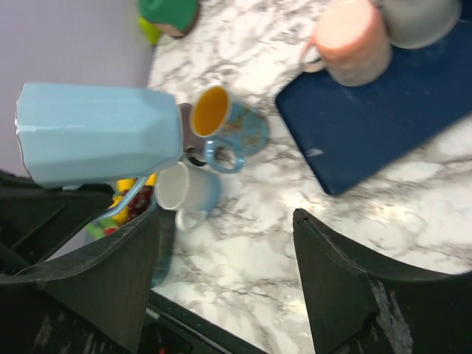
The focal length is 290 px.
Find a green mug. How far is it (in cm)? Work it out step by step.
Location: (174, 16)
Endpoints: (146, 19), (196, 19)
Apparent size = 196 - 146 = 50 px
Real size: about 12.0 cm
Distance from the camera = focal length * real size / apparent size = 290 * 12.0 / 50 = 69.6 cm
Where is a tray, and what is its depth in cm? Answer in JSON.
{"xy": [349, 130], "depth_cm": 42.2}
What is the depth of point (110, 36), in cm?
76.1
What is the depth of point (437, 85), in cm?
36.4
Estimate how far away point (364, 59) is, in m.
0.38
